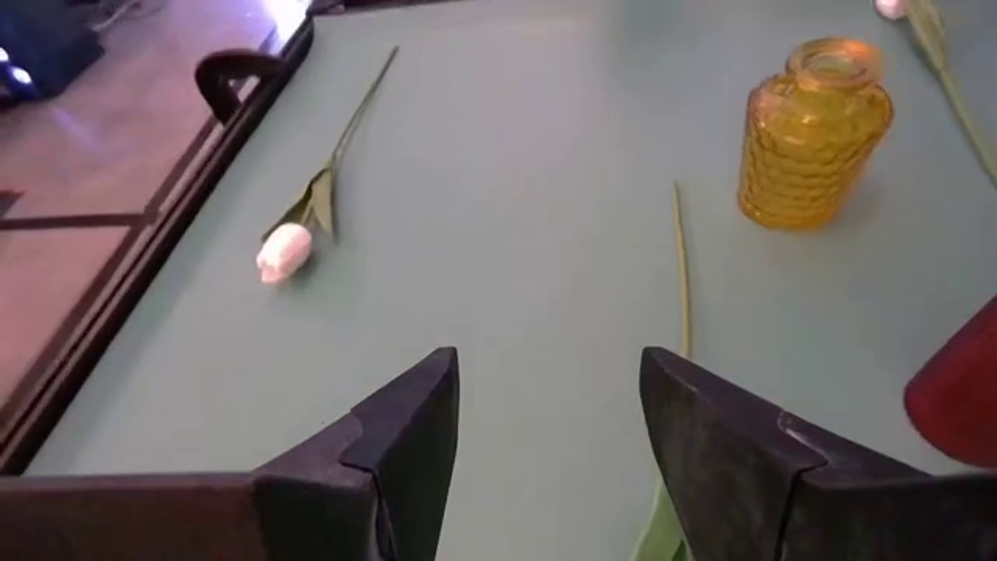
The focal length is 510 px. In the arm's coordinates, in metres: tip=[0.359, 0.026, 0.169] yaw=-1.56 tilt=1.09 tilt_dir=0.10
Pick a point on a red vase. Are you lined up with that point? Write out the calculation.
Red vase: at (951, 396)
Spot straight below the gripper: below the picture
Gap right in the picture ≈ 0.168 m
Gap up in the picture ≈ 0.053 m
Picture right, in the arm's axes = (cos(yaw), sin(yaw)) = (cos(-1.56), sin(-1.56)) = (0.011, -1.000)
Picture up, in the arm's axes = (-sin(yaw), cos(yaw)) = (1.000, 0.011)
Move = gap right × picture right + gap up × picture up = 0.168 × (0.011, -1.000) + 0.053 × (1.000, 0.011) = (0.055, -0.167) m
New position = tip + move = (0.359, 0.026) + (0.055, -0.167) = (0.414, -0.141) m
Length of the move = √(0.055² + (-0.167)²) = 0.176 m
Lined up (within 0.02 m)? 0.176 ≥ 0.02, so no
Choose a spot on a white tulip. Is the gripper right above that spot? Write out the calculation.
White tulip: at (285, 251)
Spot straight below the gripper: below the picture
Gap right in the picture ≈ -0.188 m
Gap up in the picture ≈ 0.194 m
Picture right, in the arm's axes = (cos(yaw), sin(yaw)) = (cos(-1.56), sin(-1.56)) = (0.011, -1.000)
Picture up, in the arm's axes = (-sin(yaw), cos(yaw)) = (1.000, 0.011)
Move = gap right × picture right + gap up × picture up = -0.188 × (0.011, -1.000) + 0.194 × (1.000, 0.011) = (0.192, 0.190) m
New position = tip + move = (0.359, 0.026) + (0.192, 0.190) = (0.551, 0.216) m
Length of the move = √(0.192² + 0.190²) = 0.270 m
Lined up (within 0.02 m)? 0.270 ≥ 0.02, so no
